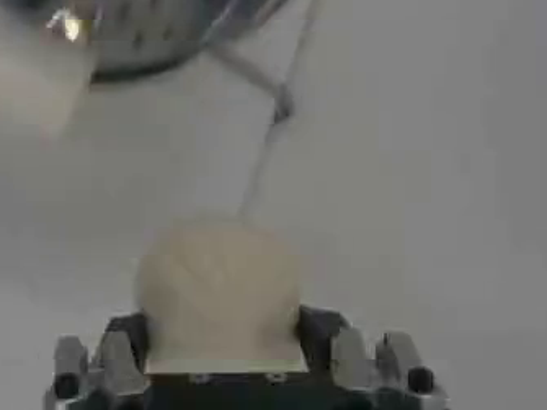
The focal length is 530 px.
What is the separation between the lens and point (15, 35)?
0.770 ft

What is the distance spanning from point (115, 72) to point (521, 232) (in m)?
0.753

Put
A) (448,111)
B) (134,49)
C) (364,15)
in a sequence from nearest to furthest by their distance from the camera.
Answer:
(134,49) → (364,15) → (448,111)

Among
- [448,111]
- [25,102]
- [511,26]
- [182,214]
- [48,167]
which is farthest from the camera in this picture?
[511,26]

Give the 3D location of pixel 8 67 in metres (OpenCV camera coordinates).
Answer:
(-0.124, -0.064, 0.233)

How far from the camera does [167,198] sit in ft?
1.663

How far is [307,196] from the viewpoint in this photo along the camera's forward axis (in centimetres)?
61.7

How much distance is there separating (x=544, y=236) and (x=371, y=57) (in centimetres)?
45.9

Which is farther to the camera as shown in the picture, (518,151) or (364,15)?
(518,151)

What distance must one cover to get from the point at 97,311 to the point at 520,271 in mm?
675

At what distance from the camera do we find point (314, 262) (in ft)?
2.047

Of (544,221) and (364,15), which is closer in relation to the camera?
(364,15)

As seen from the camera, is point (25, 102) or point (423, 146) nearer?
point (25, 102)

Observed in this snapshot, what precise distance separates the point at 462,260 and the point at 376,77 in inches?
11.63

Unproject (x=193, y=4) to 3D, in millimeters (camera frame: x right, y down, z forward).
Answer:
(-52, -128, 335)

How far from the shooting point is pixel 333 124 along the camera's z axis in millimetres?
640

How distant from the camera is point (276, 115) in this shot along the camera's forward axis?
1.951ft

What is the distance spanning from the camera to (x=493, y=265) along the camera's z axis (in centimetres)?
83.5

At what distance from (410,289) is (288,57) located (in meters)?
0.343

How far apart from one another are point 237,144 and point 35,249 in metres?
0.233

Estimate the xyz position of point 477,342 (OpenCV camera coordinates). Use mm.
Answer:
(285, 194, 801)

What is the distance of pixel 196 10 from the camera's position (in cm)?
33.1

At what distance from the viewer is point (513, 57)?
86.1 cm
